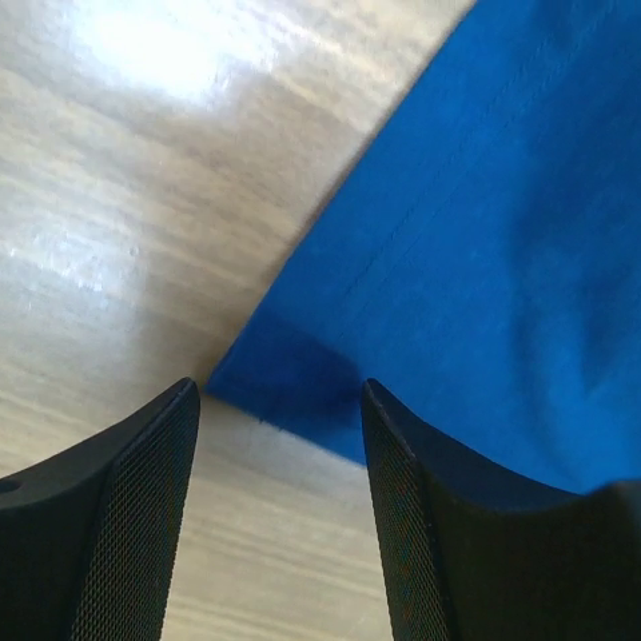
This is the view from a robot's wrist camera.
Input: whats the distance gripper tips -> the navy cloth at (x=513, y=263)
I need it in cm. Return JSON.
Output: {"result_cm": 7.7}
